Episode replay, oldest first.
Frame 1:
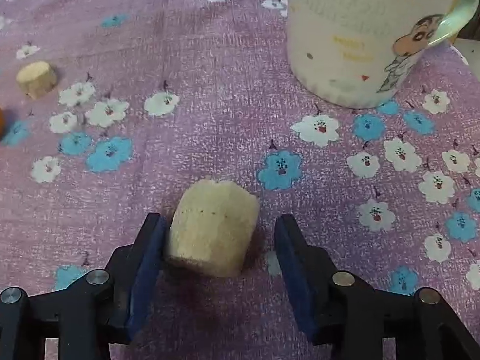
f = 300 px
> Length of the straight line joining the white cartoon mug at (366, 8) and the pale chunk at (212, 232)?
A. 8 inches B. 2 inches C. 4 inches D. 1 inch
C. 4 inches
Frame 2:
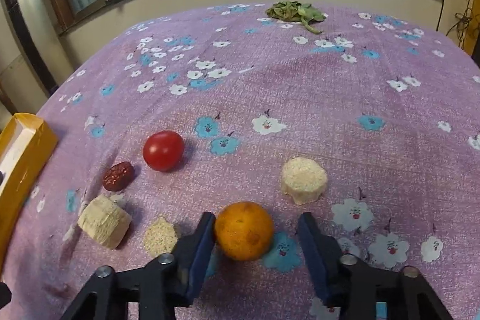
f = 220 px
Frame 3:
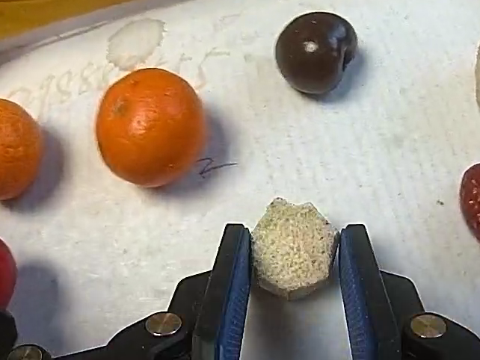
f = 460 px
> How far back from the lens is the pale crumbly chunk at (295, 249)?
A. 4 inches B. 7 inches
A. 4 inches
